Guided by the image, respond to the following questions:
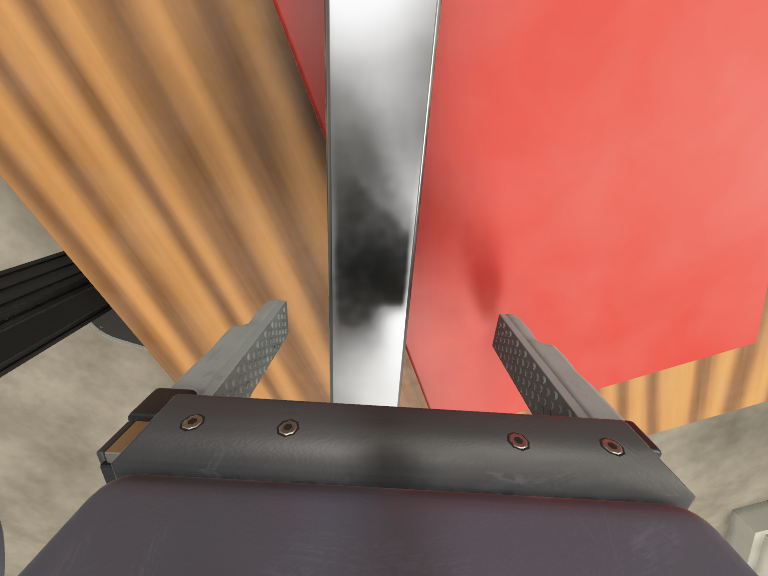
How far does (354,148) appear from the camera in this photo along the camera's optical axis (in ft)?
0.351

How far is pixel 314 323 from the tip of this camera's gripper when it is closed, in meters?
0.168

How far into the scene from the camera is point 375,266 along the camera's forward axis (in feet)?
0.411

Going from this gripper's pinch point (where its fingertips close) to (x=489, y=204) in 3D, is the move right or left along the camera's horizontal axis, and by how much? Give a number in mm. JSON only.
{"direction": "right", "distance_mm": 49}

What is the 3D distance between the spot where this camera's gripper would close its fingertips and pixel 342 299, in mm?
42

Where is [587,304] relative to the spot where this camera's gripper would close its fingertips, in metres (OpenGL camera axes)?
(0.117, 0.009, -0.018)

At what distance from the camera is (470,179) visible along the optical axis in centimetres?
14.8

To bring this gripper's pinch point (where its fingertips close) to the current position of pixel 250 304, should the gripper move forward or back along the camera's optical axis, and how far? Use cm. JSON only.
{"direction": "forward", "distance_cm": 13.6}

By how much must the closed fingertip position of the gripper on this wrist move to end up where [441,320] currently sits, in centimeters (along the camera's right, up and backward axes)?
(3.0, 0.0, -1.7)

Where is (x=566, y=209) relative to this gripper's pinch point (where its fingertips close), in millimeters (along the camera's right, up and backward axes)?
(90, 60, 6)

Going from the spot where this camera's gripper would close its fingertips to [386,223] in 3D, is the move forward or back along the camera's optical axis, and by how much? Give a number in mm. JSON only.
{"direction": "back", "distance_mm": 44}

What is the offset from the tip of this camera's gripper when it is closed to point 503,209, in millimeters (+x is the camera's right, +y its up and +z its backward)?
(57, 59, 8)

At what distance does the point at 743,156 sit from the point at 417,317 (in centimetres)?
18.2

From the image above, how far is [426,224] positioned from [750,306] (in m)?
0.213

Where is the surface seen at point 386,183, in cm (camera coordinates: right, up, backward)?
(0.1, 3.9, -11.2)

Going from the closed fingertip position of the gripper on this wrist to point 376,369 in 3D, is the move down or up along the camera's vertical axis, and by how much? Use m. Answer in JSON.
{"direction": "down", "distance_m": 0.020}

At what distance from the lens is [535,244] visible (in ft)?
0.537

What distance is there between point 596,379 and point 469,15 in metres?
0.220

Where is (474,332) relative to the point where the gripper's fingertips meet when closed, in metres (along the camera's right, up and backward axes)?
(0.051, -0.008, -0.021)

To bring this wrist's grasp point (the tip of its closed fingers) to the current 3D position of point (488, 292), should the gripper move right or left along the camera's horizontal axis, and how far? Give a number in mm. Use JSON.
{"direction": "right", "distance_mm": 56}
